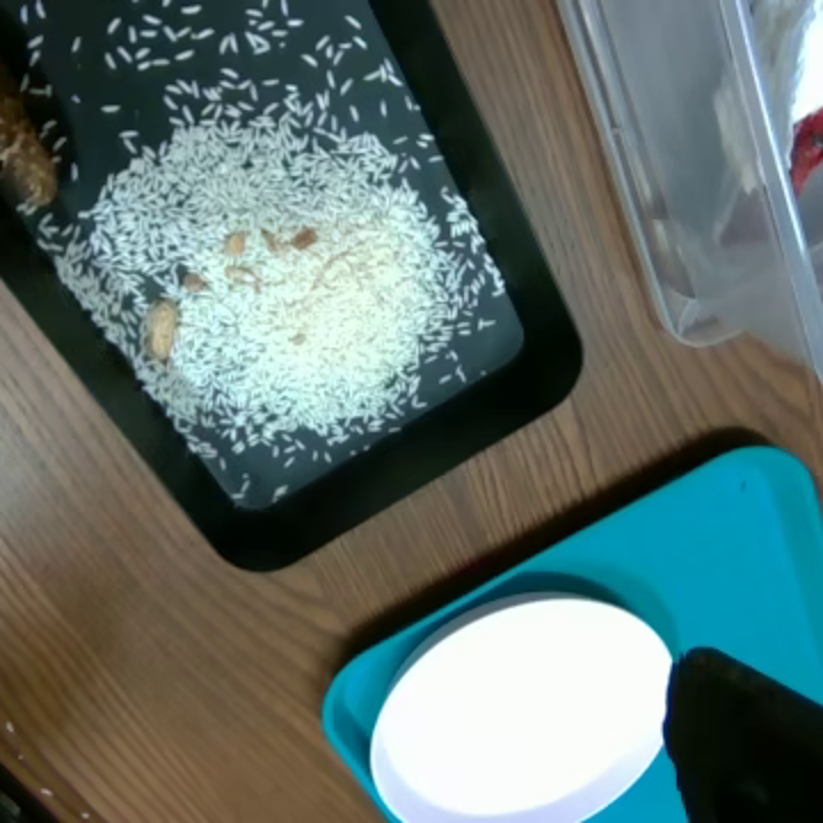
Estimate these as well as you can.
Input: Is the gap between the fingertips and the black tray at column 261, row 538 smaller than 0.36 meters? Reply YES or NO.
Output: YES
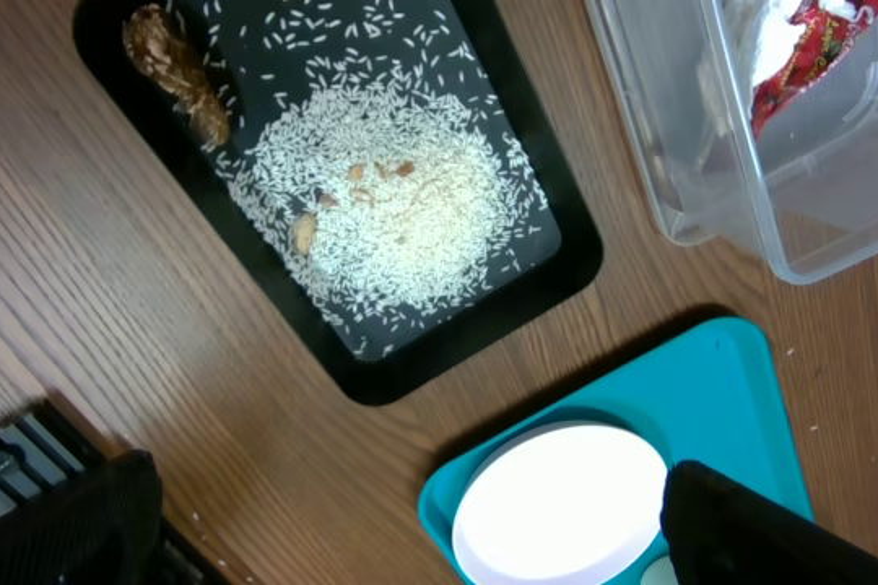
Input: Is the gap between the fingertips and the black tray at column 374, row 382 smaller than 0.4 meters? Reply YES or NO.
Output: YES
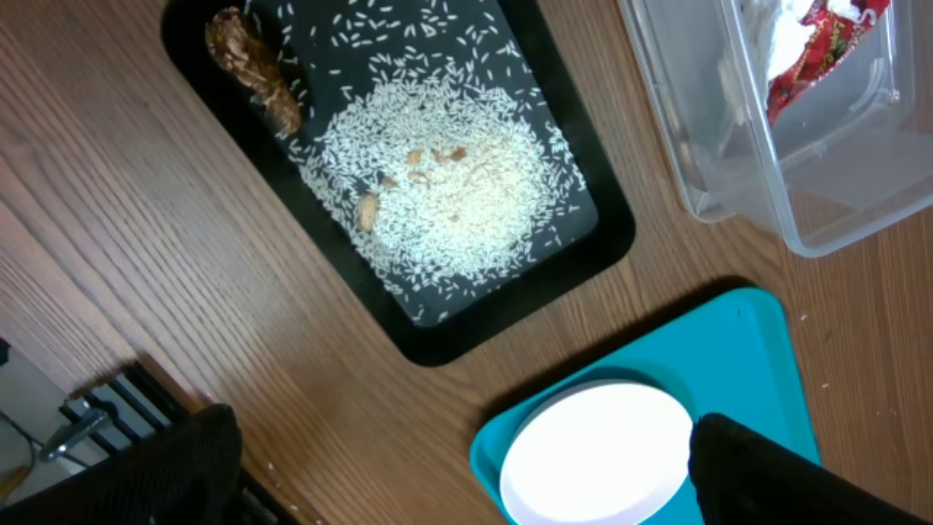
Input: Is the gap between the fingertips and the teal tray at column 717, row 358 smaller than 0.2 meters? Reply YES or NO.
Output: NO
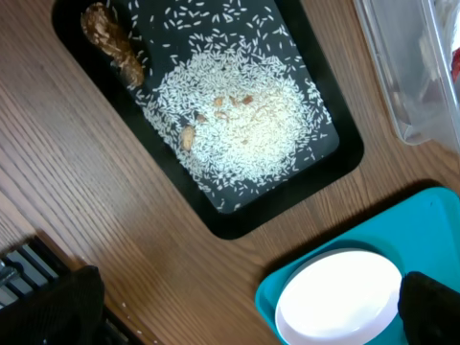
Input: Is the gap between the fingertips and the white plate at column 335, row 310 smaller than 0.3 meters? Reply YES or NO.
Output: NO
